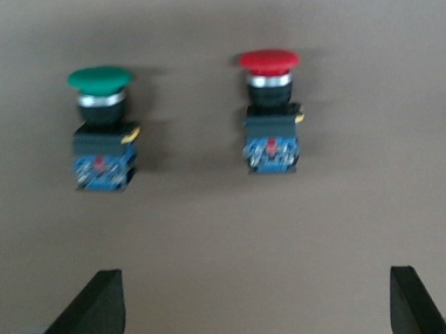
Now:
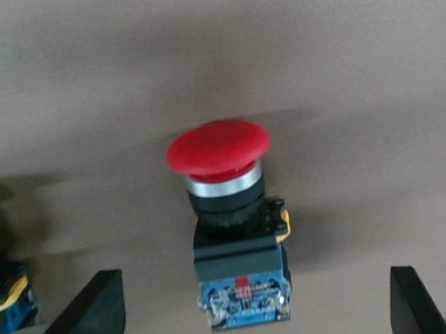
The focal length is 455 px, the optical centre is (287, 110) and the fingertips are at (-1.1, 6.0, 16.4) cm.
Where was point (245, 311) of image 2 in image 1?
[270, 162]
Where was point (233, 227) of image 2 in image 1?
[271, 107]
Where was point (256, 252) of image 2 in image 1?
[282, 124]
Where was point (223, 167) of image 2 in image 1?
[270, 67]
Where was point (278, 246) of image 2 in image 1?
[295, 124]
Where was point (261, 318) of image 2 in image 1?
[278, 169]
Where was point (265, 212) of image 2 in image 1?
[289, 107]
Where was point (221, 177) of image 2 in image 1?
[268, 74]
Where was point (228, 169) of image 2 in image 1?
[273, 69]
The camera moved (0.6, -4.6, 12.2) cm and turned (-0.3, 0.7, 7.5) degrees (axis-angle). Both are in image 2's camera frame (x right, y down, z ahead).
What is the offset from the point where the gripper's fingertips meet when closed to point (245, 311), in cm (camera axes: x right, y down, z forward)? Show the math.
In image 1: (270, 162)
Lens distortion: small
Without the rotation = (270, 162) rotated by (0.3, -0.7, -7.5) degrees = (271, 162)
Shift in y = 162 - 311 = -149 px
Pixels from centre = 162 - 110 = 52 px
Depth = (focal length × move down - pixels from centre × move ahead) / shift = (455 × (-4.6) - 52 × 12.2) / (-149) = (-2093 - 634.4) / (-149) = -2727.4 / (-149) = 18.3 cm
Right of the camera = (x - centre x) × depth / focal length = (245 - 287) × 18.3 / 455 = -1.7 cm
Down from the camera = (y - centre y) × depth / focal length = (311 - 110) × 18.3 / 455 = 8.1 cm
From the fingertips = (right, down, depth) - fingertips = (-1.7, 8.1, 18.3) - (-1.1, 6.0, 16.4) = (-0.6, 2.1, 1.9) cm
If I closed now, would that point be between the fingertips? no
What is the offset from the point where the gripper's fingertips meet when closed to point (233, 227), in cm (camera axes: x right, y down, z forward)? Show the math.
In image 1: (271, 107)
Lens distortion: small
Without the rotation = (271, 107) rotated by (0.3, -0.7, -7.5) degrees = (265, 107)
Shift in y = 107 - 227 = -120 px
Pixels from centre = 107 - 110 = -3 px
Depth = (focal length × move down - pixels from centre × move ahead) / shift = (455 × (-4.6) - (-3) × 12.2) / (-120) = (-2093 - (-36.6)) / (-120) = -2056.4 / (-120) = 17.1 cm
Right of the camera = (x - centre x) × depth / focal length = (233 - 287) × 17.1 / 455 = -2.0 cm
Down from the camera = (y - centre y) × depth / focal length = (227 - 110) × 17.1 / 455 = 4.4 cm
From the fingertips = (right, down, depth) - fingertips = (-2.0, 4.4, 17.1) - (-1.1, 6.0, 16.4) = (-0.9, -1.6, 0.7) cm
If I closed now, would that point be between the fingertips? maybe
